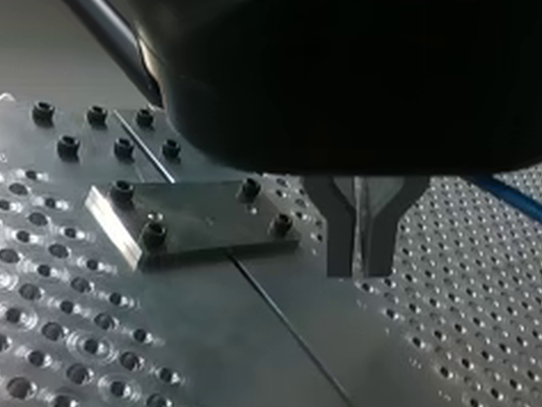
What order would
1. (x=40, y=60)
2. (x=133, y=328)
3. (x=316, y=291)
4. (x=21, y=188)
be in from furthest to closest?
1. (x=40, y=60)
2. (x=316, y=291)
3. (x=21, y=188)
4. (x=133, y=328)

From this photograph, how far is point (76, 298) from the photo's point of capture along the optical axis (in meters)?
0.27

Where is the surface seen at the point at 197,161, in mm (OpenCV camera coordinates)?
(-41, -24, 391)

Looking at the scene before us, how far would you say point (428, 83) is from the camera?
0.08m

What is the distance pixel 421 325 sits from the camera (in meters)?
0.36

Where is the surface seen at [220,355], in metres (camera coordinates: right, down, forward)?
(-0.020, 0.060, 0.273)

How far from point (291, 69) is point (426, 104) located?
1.6cm

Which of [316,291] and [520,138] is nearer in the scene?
[520,138]

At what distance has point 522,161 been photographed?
0.09 meters

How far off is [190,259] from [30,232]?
0.07 m

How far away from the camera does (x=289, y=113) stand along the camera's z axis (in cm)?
8.2

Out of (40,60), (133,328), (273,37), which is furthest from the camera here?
(40,60)

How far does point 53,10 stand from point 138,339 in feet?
7.00

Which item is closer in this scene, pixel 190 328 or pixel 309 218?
pixel 190 328

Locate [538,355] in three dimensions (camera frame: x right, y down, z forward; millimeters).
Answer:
(150, 85, 381)

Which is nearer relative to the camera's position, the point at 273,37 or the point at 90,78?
the point at 273,37

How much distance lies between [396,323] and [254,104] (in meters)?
0.28

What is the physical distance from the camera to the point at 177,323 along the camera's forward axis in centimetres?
27.7

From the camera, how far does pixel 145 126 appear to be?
0.40 meters

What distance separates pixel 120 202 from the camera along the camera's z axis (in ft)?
1.05

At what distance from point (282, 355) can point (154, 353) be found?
57 mm

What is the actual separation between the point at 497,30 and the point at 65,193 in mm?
269

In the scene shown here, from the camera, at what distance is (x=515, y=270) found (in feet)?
1.51
